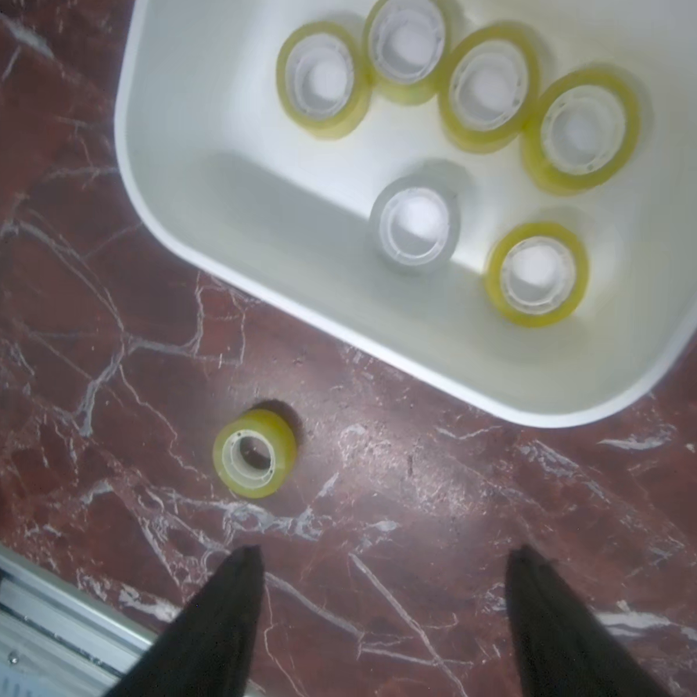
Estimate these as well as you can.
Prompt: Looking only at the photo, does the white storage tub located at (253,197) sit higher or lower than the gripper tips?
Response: In the photo, the white storage tub located at (253,197) appears higher than the gripper tips.

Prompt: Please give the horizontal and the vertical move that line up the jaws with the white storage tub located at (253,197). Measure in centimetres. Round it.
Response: I'd say 7 centimeters left and 6 centimeters up.

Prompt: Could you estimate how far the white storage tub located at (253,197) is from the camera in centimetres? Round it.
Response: Looks like 22 centimeters.

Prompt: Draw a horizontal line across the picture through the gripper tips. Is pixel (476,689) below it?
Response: Yes.

